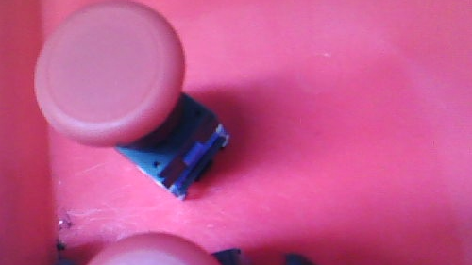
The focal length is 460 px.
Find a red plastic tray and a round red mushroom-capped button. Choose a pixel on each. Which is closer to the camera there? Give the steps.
Red plastic tray: at (336, 61), depth ≈ 18.5 cm
Round red mushroom-capped button: at (109, 69), depth ≈ 11.4 cm
Compare the depths: 11.4 < 18.5
Closer to the camera: round red mushroom-capped button
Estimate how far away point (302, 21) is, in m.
0.192
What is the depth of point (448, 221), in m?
0.160
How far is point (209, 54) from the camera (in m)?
0.197
